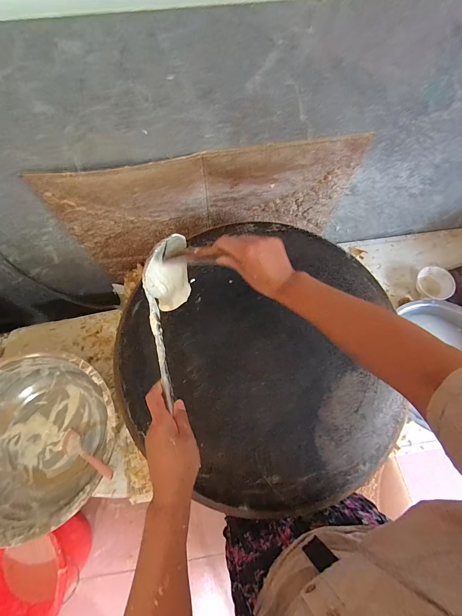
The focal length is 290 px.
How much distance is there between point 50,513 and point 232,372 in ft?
1.77

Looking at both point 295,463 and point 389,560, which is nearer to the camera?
point 389,560

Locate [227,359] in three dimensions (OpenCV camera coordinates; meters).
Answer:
(-0.006, 0.095, 0.538)

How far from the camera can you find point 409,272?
3.006ft

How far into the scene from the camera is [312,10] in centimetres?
37.5

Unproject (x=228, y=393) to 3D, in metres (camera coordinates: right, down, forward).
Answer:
(-0.004, 0.153, 0.525)

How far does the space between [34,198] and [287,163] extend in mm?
541

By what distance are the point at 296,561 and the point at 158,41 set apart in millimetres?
795

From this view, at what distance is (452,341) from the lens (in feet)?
2.77

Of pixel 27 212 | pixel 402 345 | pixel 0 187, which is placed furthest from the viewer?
pixel 27 212

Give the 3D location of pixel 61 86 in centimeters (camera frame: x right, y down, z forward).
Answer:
(-24.4, -31.9, 42.3)

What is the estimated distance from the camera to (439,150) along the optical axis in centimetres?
66.4

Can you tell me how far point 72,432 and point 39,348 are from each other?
248mm

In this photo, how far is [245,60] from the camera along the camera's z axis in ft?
1.40

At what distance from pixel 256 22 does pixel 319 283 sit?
0.35 meters

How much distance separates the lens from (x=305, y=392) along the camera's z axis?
0.52 m

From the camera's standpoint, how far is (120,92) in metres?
0.44

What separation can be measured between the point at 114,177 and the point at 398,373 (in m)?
0.58

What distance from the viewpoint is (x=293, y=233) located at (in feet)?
2.07

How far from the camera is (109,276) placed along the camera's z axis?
3.189 ft

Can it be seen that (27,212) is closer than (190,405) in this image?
No

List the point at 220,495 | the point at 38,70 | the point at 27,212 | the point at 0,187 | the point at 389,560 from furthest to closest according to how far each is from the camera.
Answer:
the point at 27,212 → the point at 0,187 → the point at 220,495 → the point at 38,70 → the point at 389,560

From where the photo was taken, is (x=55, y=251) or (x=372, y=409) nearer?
(x=372, y=409)
